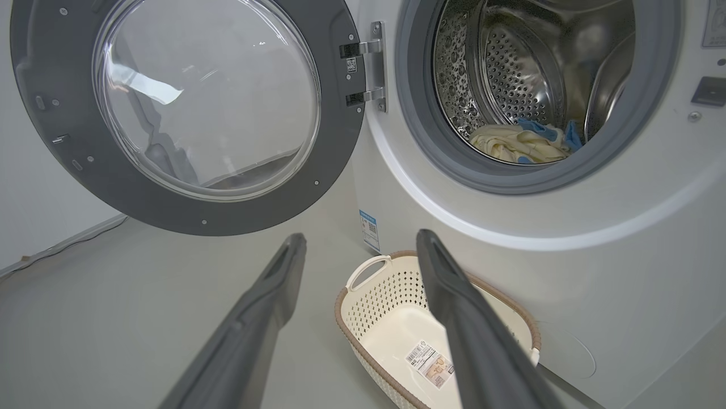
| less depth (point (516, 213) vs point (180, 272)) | point (516, 213) |
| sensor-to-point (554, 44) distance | 21.9 in |
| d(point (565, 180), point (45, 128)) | 24.1 in |
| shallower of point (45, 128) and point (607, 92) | point (45, 128) |
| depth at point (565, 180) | 12.6 in |
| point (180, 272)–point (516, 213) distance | 33.3 in |
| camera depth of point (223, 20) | 13.5 in |
